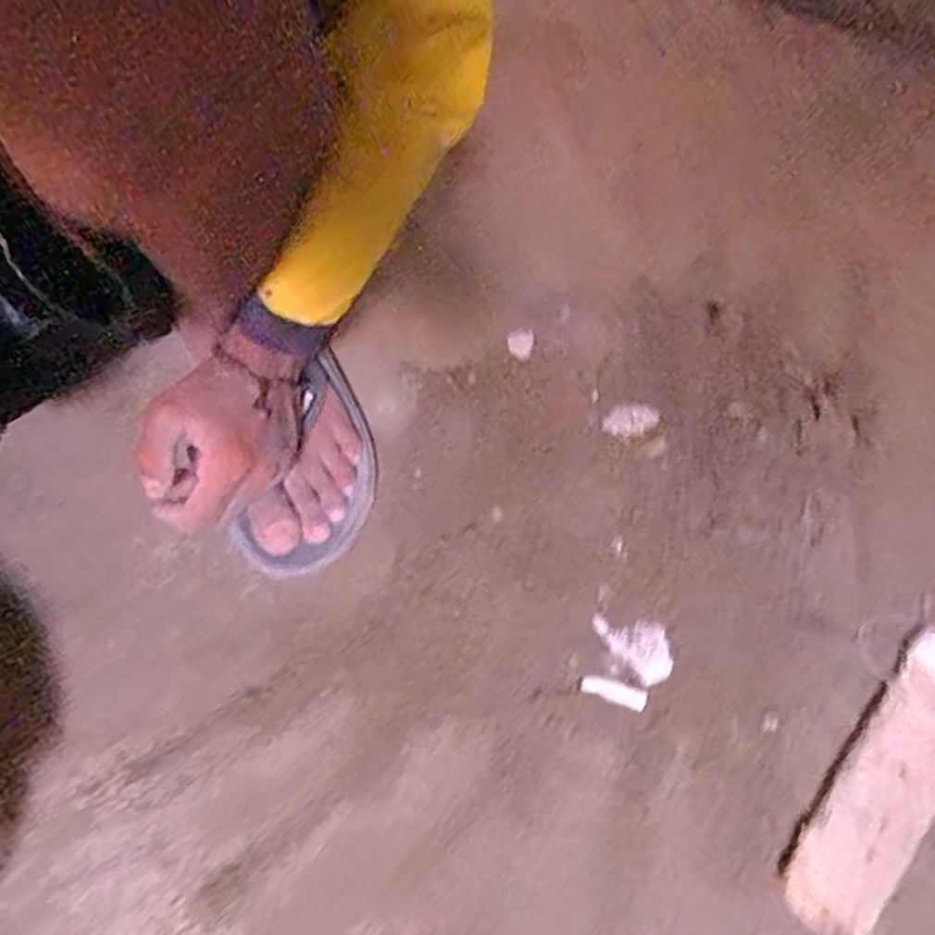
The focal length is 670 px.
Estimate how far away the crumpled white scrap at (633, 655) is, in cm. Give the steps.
Edge pixels: (600, 614), (648, 689)
Actual span: about 6.1 cm
Apparent span = sqrt((648 - 600)^2 + (689 - 614)^2) = 89 px
Distance from the camera = focal length * actual span / apparent span = 670 * 6.1 / 89 = 45.9 cm
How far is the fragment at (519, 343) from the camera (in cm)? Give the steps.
Edge pixels: (521, 328), (521, 362)
Actual span: about 3.0 cm
Apparent span = 362 - 328 = 34 px
Distance from the camera = focal length * actual span / apparent span = 670 * 3.0 / 34 = 59.1 cm
